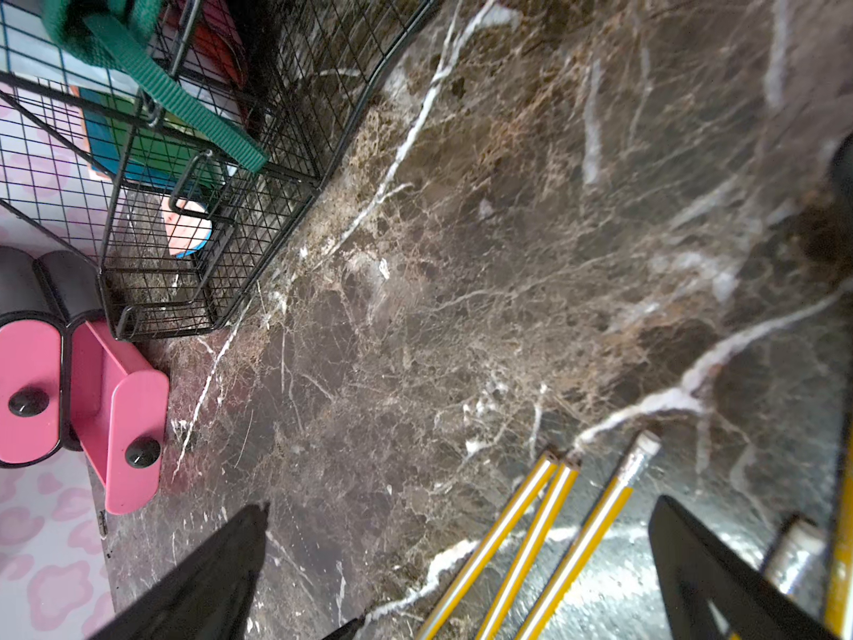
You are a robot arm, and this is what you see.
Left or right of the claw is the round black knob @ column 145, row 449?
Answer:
left
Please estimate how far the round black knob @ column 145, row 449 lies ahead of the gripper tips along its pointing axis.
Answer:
0.229 metres
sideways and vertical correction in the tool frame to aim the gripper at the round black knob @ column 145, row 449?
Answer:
left 0.327 metres, down 0.206 metres
